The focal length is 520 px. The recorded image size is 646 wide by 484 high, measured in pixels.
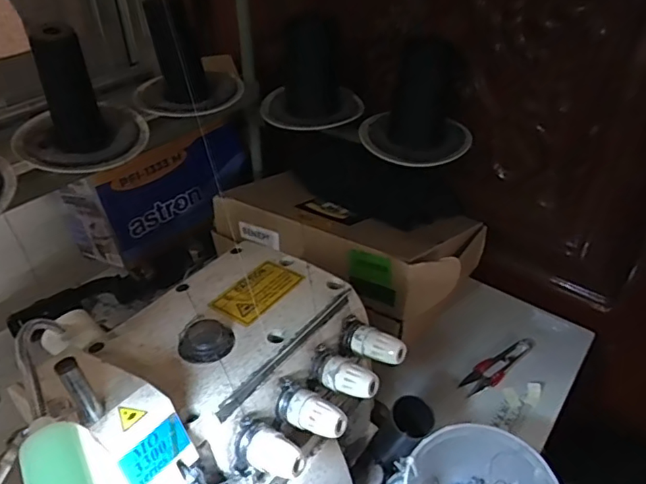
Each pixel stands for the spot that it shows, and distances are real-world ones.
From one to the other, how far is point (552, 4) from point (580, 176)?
18.3 cm

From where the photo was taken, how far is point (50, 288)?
2.392 feet

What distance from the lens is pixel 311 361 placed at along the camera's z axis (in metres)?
0.353

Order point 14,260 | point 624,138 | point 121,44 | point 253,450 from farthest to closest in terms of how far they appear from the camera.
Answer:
1. point 121,44
2. point 14,260
3. point 624,138
4. point 253,450

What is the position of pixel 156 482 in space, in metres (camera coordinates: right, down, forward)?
(-0.086, 0.124, 0.269)

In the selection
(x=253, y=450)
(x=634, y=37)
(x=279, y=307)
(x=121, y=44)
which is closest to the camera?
(x=253, y=450)

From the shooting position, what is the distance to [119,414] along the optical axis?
0.863 ft

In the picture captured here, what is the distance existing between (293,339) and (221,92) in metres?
0.360

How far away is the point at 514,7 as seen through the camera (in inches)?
20.04

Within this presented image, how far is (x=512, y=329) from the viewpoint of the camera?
592mm

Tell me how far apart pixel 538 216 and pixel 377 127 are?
20.8cm

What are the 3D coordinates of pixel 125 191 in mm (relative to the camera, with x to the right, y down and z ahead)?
(-239, -62, 634)

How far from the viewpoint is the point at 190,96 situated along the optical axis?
1.908ft

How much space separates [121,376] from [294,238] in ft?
0.989

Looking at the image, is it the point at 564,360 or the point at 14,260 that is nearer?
the point at 564,360

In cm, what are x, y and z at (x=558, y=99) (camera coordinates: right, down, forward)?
(23.3, -14.1, 51.3)

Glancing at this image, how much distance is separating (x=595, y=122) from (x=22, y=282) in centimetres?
71.7

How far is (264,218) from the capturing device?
0.589 m

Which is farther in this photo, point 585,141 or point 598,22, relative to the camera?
point 585,141

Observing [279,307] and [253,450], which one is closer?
[253,450]

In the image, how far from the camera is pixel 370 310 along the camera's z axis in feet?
1.773

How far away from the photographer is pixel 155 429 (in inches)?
10.50

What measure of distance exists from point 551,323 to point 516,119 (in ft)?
0.772
